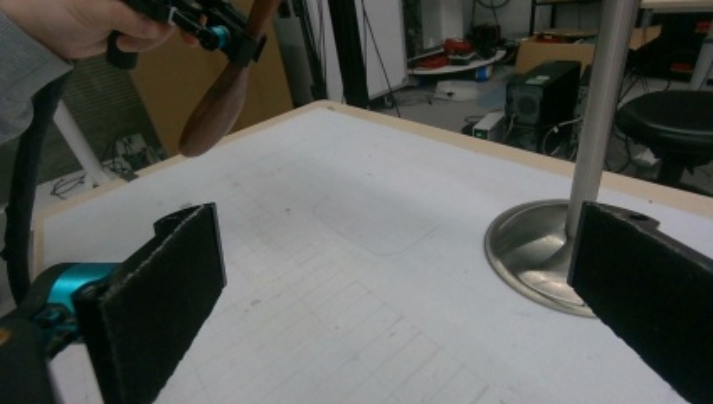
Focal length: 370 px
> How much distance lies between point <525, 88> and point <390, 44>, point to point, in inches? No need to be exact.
57
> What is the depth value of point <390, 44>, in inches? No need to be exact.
110
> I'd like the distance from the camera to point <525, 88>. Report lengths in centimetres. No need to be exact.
160
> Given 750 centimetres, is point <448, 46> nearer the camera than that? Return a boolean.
True
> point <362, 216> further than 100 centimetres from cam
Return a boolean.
False
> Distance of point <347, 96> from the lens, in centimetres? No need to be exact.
162
